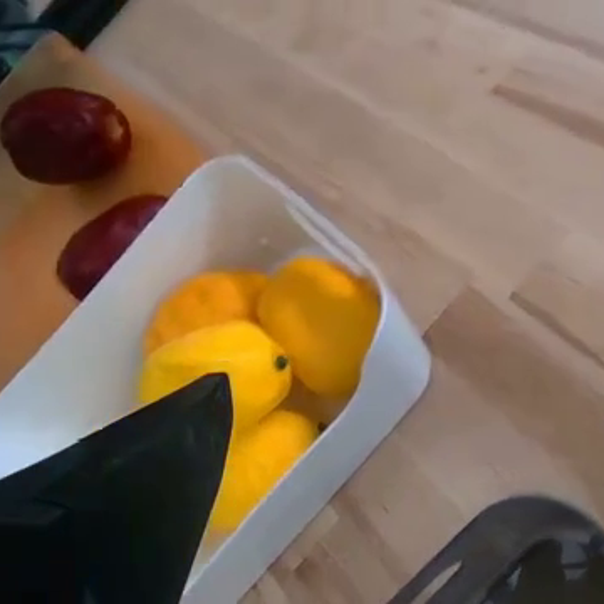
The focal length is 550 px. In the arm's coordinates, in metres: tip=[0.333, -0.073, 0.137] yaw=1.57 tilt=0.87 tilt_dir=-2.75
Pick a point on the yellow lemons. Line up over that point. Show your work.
Yellow lemons: pixel (245, 364)
Where the gripper would land: (552, 477)
Gap right in the image ≈ -0.103 m
Gap up in the image ≈ 0.039 m
Image right, in the arm's axes = (cos(yaw), sin(yaw)) = (cos(1.57), sin(1.57)) = (0.001, 1.000)
Image up, in the arm's axes = (-sin(yaw), cos(yaw)) = (-1.000, 0.001)
Move = gap right × image right + gap up × image up = -0.103 × (0.001, 1.000) + 0.039 × (-1.000, 0.001) = (-0.039, -0.103) m
Goal = tip + move = (0.333, -0.073) + (-0.039, -0.103) = (0.294, -0.176) m
Length of the move = √((-0.039)² + (-0.103)²) = 0.110 m
Lined up before moving (within 0.02 m)? 0.110 ≥ 0.02, so no
